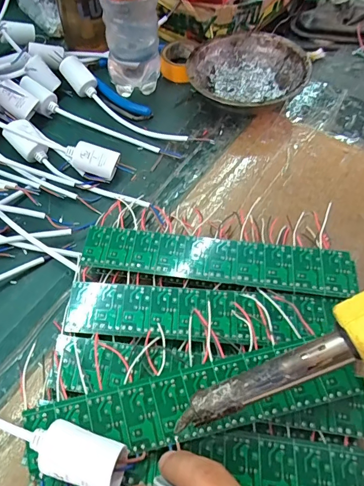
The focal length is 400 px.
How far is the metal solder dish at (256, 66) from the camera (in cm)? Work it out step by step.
Opposite edges: (187, 70), (311, 70)
Physical size: about 13.8 cm
Size in the image = 311 - 187 = 124 px
Distance = focal length * physical size / size in the image = 400 * 13.8 / 124 = 44.5 cm
